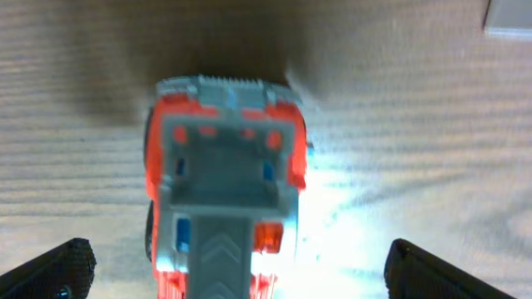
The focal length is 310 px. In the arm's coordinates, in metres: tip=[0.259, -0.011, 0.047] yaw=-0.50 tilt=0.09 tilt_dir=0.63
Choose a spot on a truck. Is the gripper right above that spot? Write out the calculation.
Truck: pixel (225, 185)
Spot straight below the gripper: (230, 255)
Gap right in the picture ≈ -0.002 m
Gap up in the picture ≈ 0.022 m
Picture right, in the arm's axes = (cos(yaw), sin(yaw)) = (cos(-0.50), sin(-0.50)) = (0.878, -0.479)
Picture up, in the arm's axes = (-sin(yaw), cos(yaw)) = (0.479, 0.878)
Move = gap right × picture right + gap up × picture up = -0.002 × (0.878, -0.479) + 0.022 × (0.479, 0.878) = (0.009, 0.020) m
Target = tip + move = (0.259, -0.011) + (0.009, 0.020) = (0.268, 0.009) m
Length of the move = √(0.009² + 0.020²) = 0.022 m
Lined up (within 0.02 m)? 0.022 ≥ 0.02, so no
